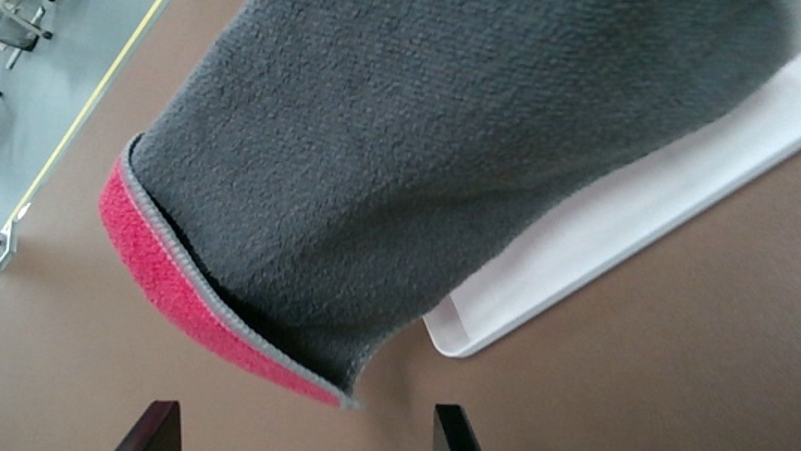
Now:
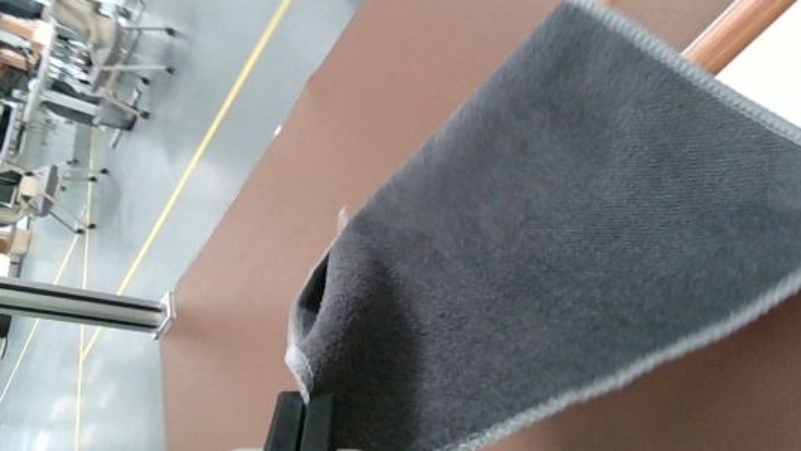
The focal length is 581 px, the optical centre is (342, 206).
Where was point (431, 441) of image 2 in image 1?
moved
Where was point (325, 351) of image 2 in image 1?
moved
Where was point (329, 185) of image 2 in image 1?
hidden
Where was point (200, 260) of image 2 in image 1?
[50, 183]
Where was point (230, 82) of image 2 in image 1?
[144, 8]
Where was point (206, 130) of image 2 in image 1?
[114, 58]
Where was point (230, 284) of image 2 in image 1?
[77, 212]
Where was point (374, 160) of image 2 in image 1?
hidden
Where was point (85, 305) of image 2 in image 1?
out of view
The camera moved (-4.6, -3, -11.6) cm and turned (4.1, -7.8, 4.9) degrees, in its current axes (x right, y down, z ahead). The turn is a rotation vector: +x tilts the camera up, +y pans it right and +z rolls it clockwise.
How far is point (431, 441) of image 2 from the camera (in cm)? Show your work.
Match in image 1: it moved, so can't triangulate
Depth by eye ≈ 16.4 cm
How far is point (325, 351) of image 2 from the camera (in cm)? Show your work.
Match in image 1: it moved, so can't triangulate
Depth by eye ≈ 17.1 cm
